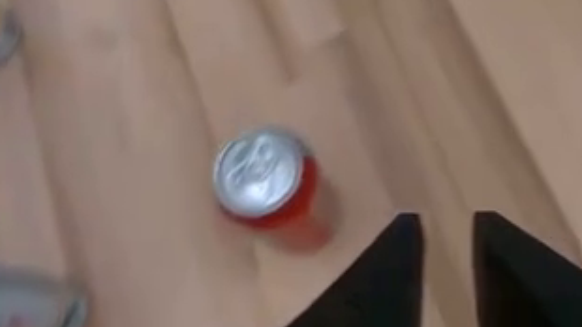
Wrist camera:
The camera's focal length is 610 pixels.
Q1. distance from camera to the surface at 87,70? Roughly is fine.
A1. 0.56 meters, roughly.

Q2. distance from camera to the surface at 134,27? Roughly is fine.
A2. 0.57 meters, roughly.

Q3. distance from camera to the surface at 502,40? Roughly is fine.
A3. 0.33 meters, roughly.

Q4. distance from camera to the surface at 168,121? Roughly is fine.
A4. 0.53 meters, roughly.

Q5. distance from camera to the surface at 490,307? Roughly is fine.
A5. 0.09 meters, roughly.

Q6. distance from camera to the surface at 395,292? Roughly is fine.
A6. 0.07 meters, roughly.

